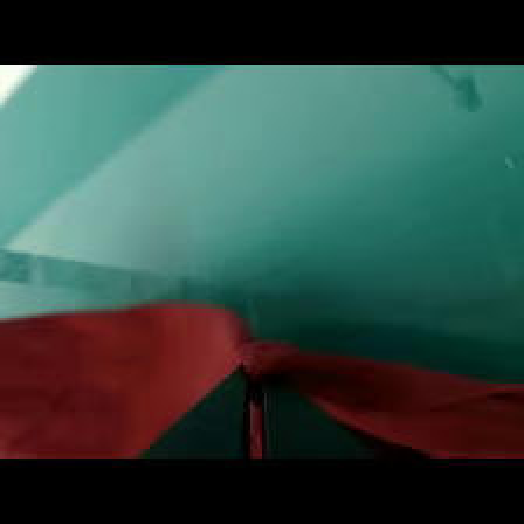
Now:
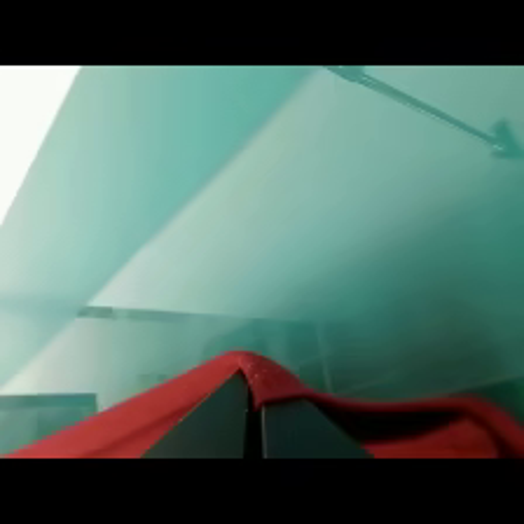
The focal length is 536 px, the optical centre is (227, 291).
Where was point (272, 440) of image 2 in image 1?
on the gripper
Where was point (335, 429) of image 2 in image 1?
on the gripper
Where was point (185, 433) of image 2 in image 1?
on the gripper
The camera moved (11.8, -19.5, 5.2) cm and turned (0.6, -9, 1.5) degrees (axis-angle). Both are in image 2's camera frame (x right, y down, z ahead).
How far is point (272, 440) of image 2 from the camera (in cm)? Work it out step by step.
Match in image 1: it moves with the camera, so can't triangulate
Depth ≈ 13.4 cm
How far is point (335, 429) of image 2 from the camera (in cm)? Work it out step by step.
Match in image 1: it moves with the camera, so can't triangulate
Depth ≈ 14.0 cm
